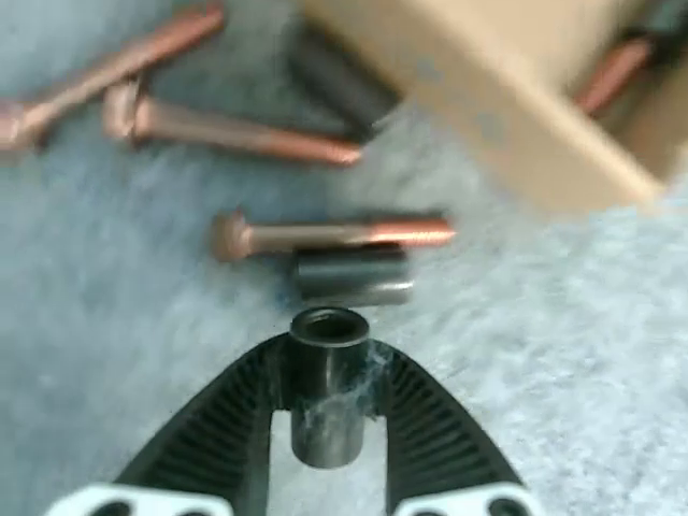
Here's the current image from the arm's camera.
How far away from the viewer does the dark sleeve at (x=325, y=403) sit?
0.108 metres.
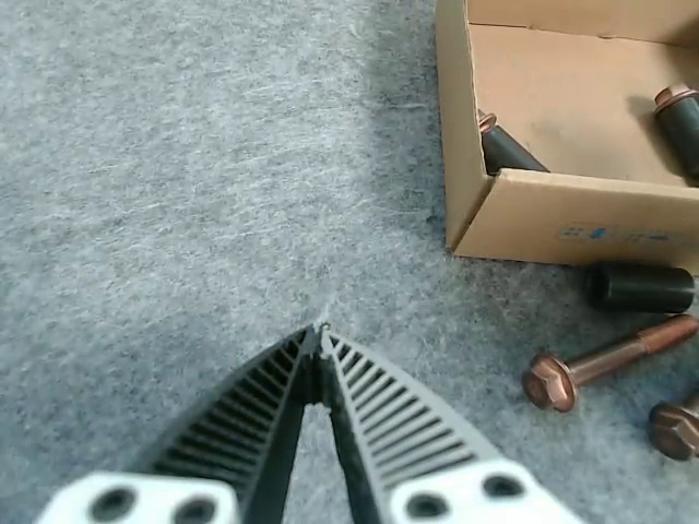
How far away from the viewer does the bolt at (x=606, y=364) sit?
0.176 metres.
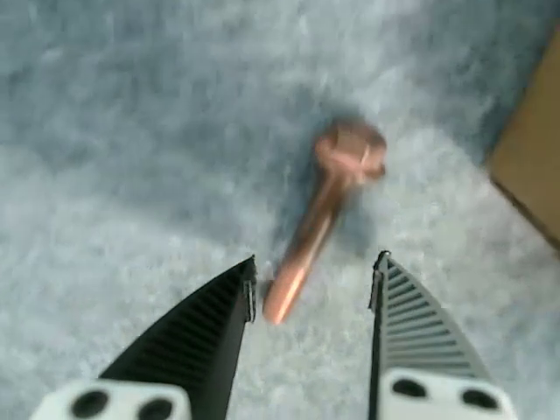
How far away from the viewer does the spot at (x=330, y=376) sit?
0.163 metres.
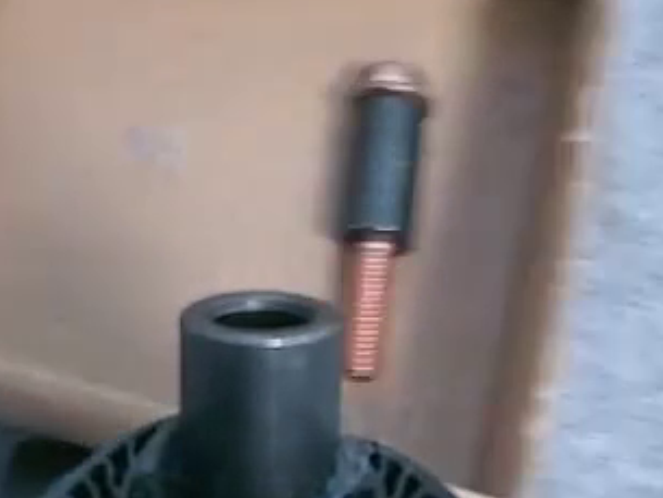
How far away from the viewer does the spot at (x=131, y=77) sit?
0.254 metres.
